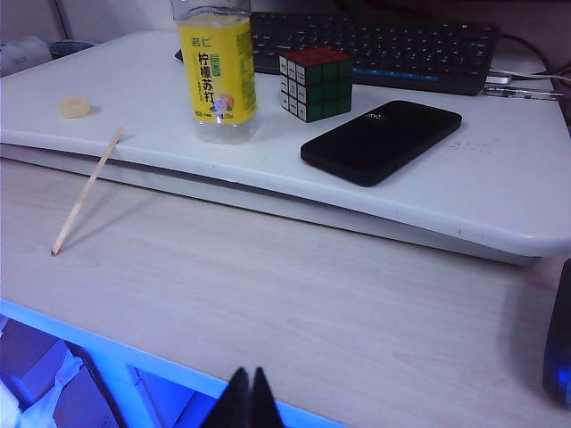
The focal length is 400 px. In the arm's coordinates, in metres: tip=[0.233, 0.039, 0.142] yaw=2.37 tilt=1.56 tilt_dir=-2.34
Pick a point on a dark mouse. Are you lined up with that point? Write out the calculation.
Dark mouse: at (558, 347)
Spot straight below the gripper: below the image
Gap right in the image ≈ 0.149 m
Gap up in the image ≈ 0.089 m
Image right, in the arm's axes = (cos(yaw), sin(yaw)) = (cos(2.37), sin(2.37)) = (-0.717, 0.697)
Image up, in the arm's axes = (-sin(yaw), cos(yaw)) = (-0.697, -0.717)
Move = gap right × image right + gap up × image up = 0.149 × (-0.717, 0.697) + 0.089 × (-0.697, -0.717) = (-0.169, 0.040) m
Target = tip + move = (0.233, 0.039) + (-0.169, 0.040) = (0.064, 0.079) m
Distance to move = √((-0.169)² + 0.040²) = 0.174 m
Lined up (within 0.02 m)? 0.174 ≥ 0.02, so no
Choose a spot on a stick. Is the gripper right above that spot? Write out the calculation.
Stick: at (116, 137)
Spot straight below the gripper: below the image
Gap right in the image ≈ -0.176 m
Gap up in the image ≈ 0.326 m
Image right, in the arm's axes = (cos(yaw), sin(yaw)) = (cos(2.37), sin(2.37)) = (-0.717, 0.697)
Image up, in the arm's axes = (-sin(yaw), cos(yaw)) = (-0.697, -0.717)
Move = gap right × image right + gap up × image up = -0.176 × (-0.717, 0.697) + 0.326 × (-0.697, -0.717) = (-0.101, -0.356) m
Target = tip + move = (0.233, 0.039) + (-0.101, -0.356) = (0.132, -0.317) m
Distance to move = √((-0.101)² + (-0.356)²) = 0.370 m
Lined up (within 0.02 m)? 0.370 ≥ 0.02, so no
